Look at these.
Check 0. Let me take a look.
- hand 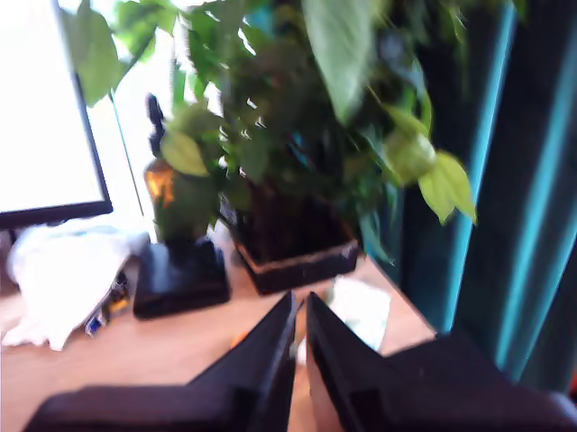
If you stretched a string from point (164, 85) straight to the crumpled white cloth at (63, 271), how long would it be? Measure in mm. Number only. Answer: 230
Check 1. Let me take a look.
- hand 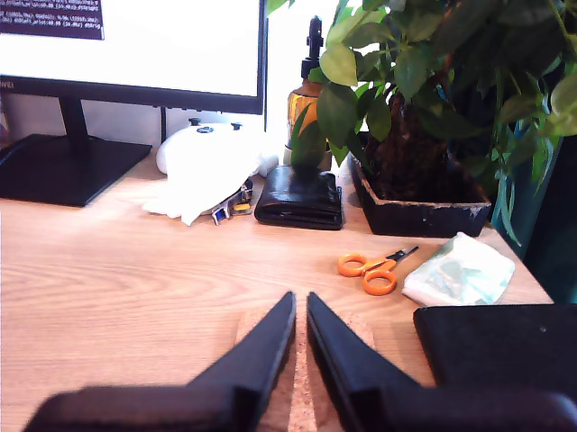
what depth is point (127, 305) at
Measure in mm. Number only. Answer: 325
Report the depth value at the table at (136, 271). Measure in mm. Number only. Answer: 362
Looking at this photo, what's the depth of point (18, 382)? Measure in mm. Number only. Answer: 259
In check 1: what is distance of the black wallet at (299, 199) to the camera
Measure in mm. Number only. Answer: 449
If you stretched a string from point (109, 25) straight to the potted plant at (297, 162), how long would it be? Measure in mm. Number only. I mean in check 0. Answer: 203
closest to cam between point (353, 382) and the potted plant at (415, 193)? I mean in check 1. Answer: point (353, 382)
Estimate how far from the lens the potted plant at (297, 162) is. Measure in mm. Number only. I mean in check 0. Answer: 415
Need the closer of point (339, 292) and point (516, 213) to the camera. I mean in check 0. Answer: point (339, 292)
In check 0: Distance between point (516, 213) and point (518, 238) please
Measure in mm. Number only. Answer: 41
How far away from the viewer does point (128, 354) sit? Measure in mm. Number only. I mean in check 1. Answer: 284
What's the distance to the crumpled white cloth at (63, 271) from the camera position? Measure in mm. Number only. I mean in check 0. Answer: 423
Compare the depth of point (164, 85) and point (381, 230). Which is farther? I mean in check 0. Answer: point (381, 230)
